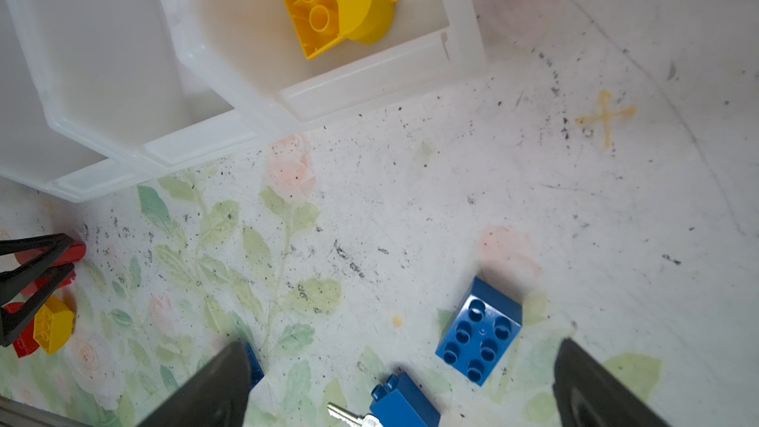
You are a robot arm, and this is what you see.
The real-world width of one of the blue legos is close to 3.2 cm.
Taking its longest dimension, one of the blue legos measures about 5.1 cm.
